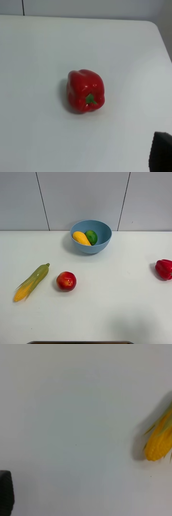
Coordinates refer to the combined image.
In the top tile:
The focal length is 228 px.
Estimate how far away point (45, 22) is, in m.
0.66
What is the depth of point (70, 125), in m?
0.44
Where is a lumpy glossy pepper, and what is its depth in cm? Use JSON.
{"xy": [86, 91], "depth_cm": 42.4}
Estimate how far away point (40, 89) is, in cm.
49.5
